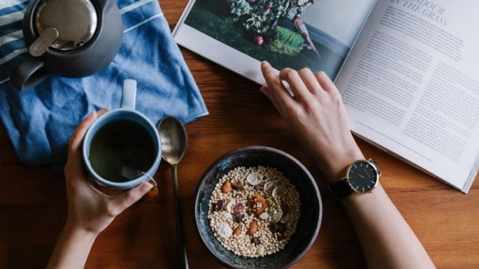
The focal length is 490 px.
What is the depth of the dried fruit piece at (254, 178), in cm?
75.0
